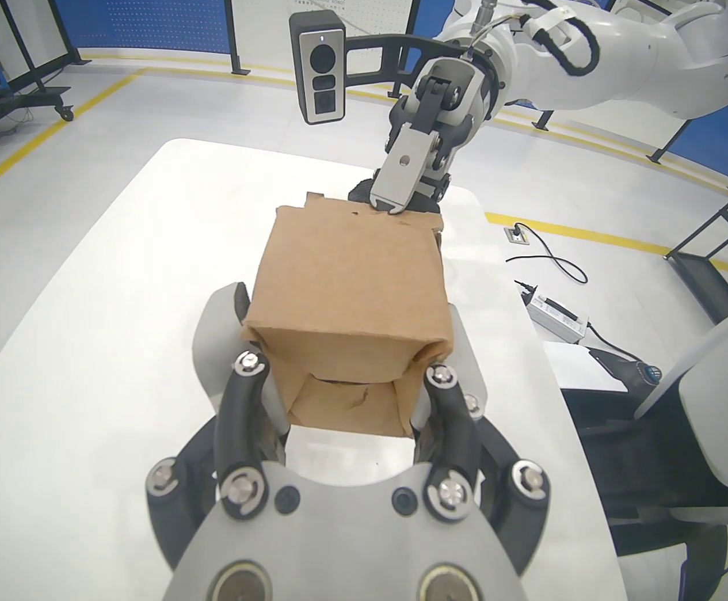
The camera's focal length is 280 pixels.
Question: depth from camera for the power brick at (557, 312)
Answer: 118.3 cm

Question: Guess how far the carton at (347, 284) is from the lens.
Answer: 10.3 cm

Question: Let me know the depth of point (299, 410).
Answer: 12.0 cm

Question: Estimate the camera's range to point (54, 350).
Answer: 22.6 cm

